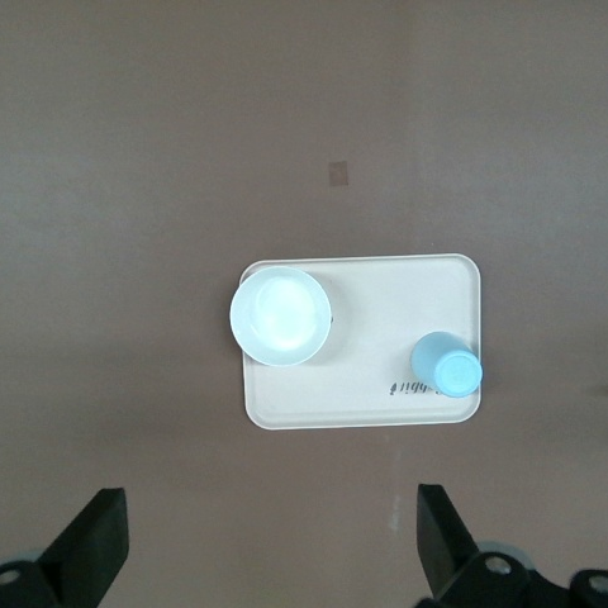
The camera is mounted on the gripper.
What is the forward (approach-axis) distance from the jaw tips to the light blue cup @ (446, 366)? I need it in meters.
0.387m ahead.
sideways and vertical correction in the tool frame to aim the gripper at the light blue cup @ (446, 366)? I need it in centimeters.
You'd move 16.9cm to the right and 3.6cm down.
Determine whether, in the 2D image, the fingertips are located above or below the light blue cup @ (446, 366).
In the 2D image, the fingertips are below the light blue cup @ (446, 366).
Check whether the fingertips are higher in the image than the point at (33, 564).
Yes.
